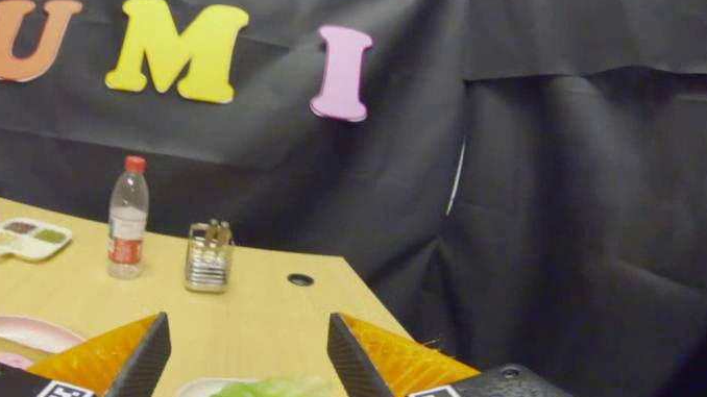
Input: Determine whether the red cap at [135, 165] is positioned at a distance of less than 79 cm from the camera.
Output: yes
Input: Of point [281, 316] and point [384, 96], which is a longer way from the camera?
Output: point [384, 96]
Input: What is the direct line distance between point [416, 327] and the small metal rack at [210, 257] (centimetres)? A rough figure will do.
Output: around 80 cm
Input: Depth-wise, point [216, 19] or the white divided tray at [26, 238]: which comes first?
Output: the white divided tray at [26, 238]
